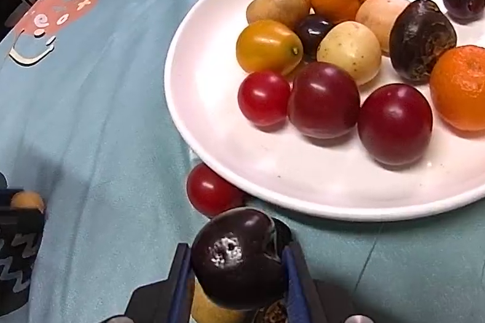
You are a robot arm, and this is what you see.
**Question:** After applying np.flipud to the image, which would appear lower, the dark glossy plum-like fruit at (237,250) or the dark purple fruit at (466,3)?
**Answer:** the dark purple fruit

**Question:** Of the two sideways gaps around the white plate at (336,180), is the gap to the left border the smaller one?
**Answer:** no

**Question:** A gripper starting at the camera moves straight at a fixed speed. Which of the dark glossy plum-like fruit at (237,250) or the dark purple fruit at (466,3) takes more time to reach?
**Answer:** the dark purple fruit

**Question:** A vertical partition drawn in the image halfway between the dark purple fruit at (466,3) and the dark glossy plum-like fruit at (237,250) splits the picture in two. Which part holds the dark purple fruit at (466,3): right or left?
**Answer:** right

**Question:** Suppose the image is rotated 180 degrees. Which of the dark purple fruit at (466,3) or the dark glossy plum-like fruit at (237,250) would end up nearer the top edge?
**Answer:** the dark glossy plum-like fruit

**Question:** If an outpainting tool extended the scene outward past the dark purple fruit at (466,3), away from the dark glossy plum-like fruit at (237,250), which border would grow, left or right?
**Answer:** right

